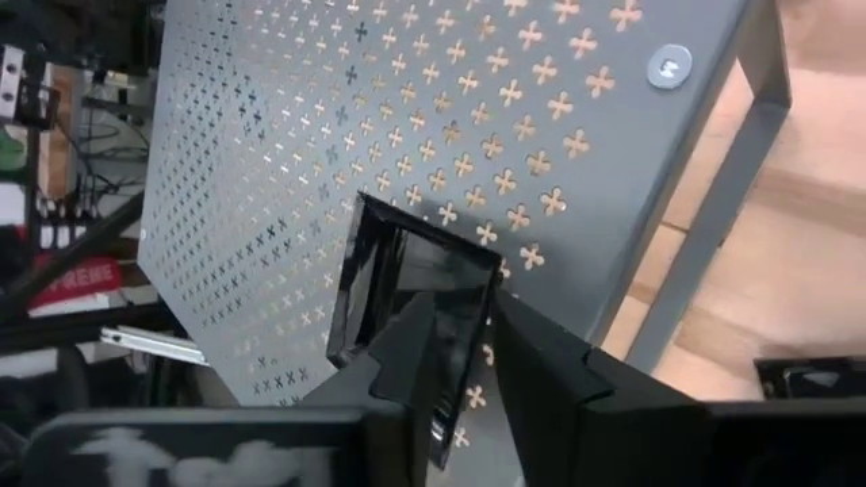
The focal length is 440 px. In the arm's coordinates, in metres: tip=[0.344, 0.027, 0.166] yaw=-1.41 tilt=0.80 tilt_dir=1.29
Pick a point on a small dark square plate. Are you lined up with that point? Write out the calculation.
Small dark square plate: pixel (430, 276)
Where the gripper would land if lowered vertically: (672, 264)
Offset right in the image: about -0.022 m
Offset up in the image: about 0.008 m (measured parallel to the ground, though from here the point appears below the landing spot)
Image right, in the arm's axes = (cos(yaw), sin(yaw)) = (cos(-1.41), sin(-1.41)) = (0.160, -0.987)
Image up, in the arm's axes = (-sin(yaw), cos(yaw)) = (0.987, 0.160)
Move = offset right * image right + offset up * image up = -0.022 * (0.160, -0.987) + 0.008 * (0.987, 0.160) = (0.004, 0.023) m
New position = tip + move = (0.344, 0.027) + (0.004, 0.023) = (0.348, 0.050) m
Length of the move = sqrt(0.004^2 + 0.023^2) = 0.023 m
Lined up (within 0.02 m)? 0.023 >= 0.02, so no
